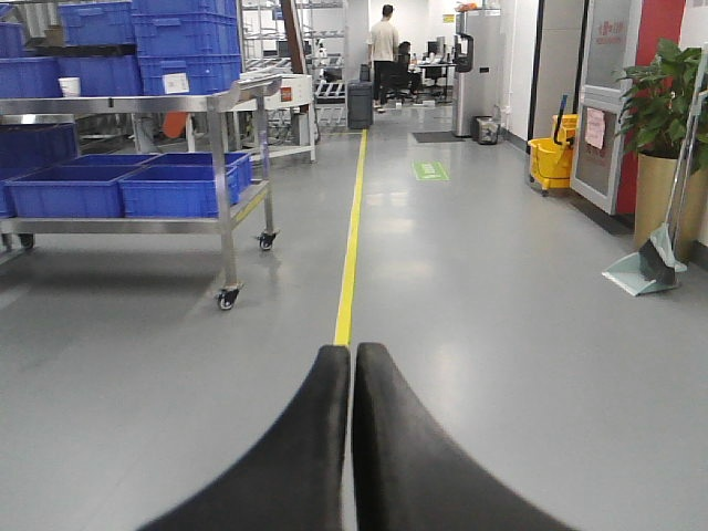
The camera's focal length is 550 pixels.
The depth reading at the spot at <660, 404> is 1.65 m.
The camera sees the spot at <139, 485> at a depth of 1.39 m.
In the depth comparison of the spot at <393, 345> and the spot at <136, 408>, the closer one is the spot at <136, 408>.
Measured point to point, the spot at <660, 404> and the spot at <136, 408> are 1.58 m apart.
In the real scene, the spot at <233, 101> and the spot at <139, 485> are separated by 1.35 m, point to point.
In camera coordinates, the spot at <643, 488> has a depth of 1.34 m.
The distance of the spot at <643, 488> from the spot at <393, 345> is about 0.89 m.
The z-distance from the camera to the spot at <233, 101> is 2.09 m.
